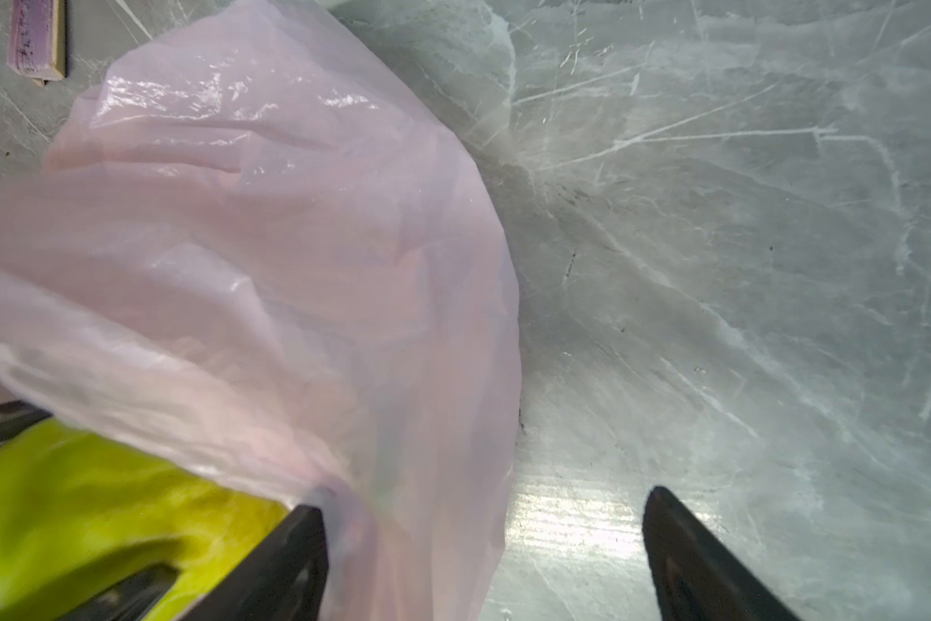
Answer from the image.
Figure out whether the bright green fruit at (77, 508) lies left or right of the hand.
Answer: Left.
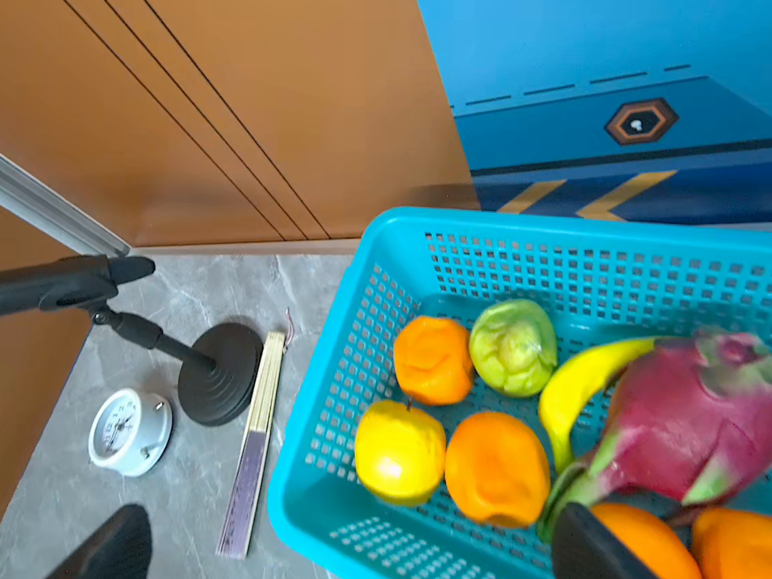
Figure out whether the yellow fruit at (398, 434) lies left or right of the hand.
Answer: Right.
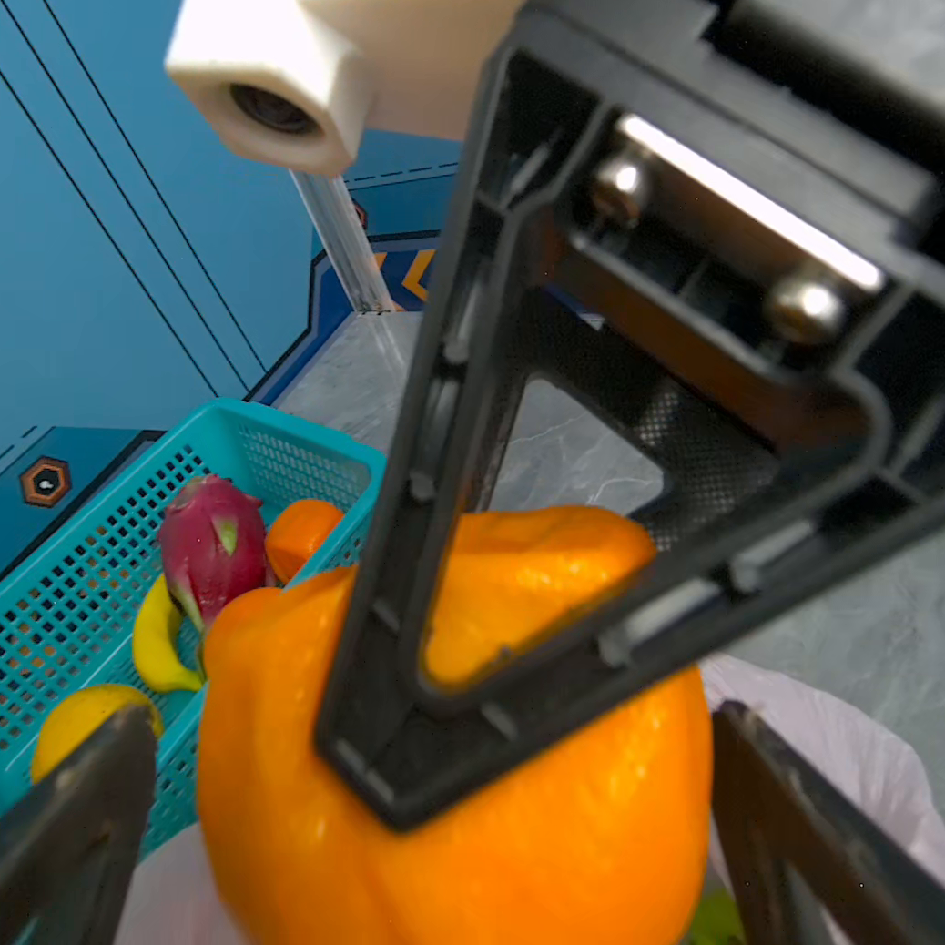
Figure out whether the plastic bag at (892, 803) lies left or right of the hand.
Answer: Right.
